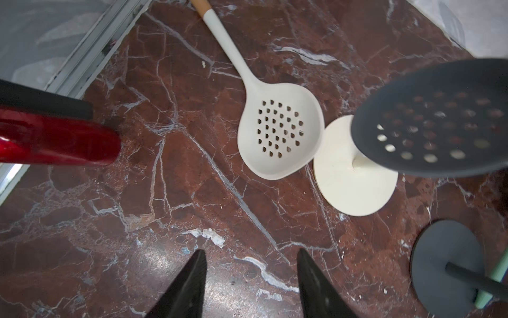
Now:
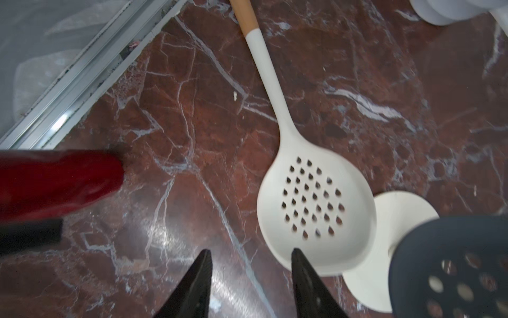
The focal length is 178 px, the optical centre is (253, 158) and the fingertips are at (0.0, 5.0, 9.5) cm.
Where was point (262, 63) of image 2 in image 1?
[220, 35]
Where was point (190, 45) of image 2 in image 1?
[161, 31]
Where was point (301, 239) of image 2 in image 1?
[277, 159]
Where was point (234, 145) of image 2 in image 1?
[210, 103]
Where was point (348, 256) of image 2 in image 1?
[309, 151]
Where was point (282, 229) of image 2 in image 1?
[262, 157]
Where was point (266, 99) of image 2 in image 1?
[229, 62]
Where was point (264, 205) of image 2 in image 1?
[244, 145]
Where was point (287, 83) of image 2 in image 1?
[243, 49]
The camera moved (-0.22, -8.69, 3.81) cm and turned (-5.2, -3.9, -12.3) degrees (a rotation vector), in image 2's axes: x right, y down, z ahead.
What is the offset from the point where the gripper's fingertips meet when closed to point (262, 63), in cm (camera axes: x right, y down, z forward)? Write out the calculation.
In image 1: (220, 35)
Lens distortion: small, but non-square pixels can throw off triangulation
Estimated depth ≈ 18.5 cm
Right of the camera ≈ 0.9 cm
Down from the camera ≈ -9.2 cm
Offset = (right, down, depth) - fingertips = (0.9, -9.2, 18.5) - (0.0, 5.0, 9.5) = (0.9, -14.2, 9.0) cm
If I closed now, would that point be between the fingertips? no
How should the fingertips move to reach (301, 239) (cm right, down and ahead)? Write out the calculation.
In image 1: (277, 159)
Lens distortion: small
Corrected for the turn = (277, 159) rotated by (5.2, 3.9, 12.3) degrees = (290, 149)
Disparity in y = 149 - 239 = -90 px
Pixels from centre = 149 - 158 = -9 px
Depth = (focal length × move down - pixels from centre × move ahead) / disparity = (178 × (-8.69) - (-9) × 3.81) / (-90) = (-1546.82 - (-34.29)) / (-90) = -1512.53 / (-90) = 16.8 cm
Right of the camera ≈ 4.6 cm
Down from the camera ≈ 7.2 cm
Offset = (right, down, depth) - fingertips = (4.6, 7.2, 16.8) - (0.0, 5.0, 9.5) = (4.6, 2.2, 7.3) cm
If I closed now, would that point be between the fingertips? no
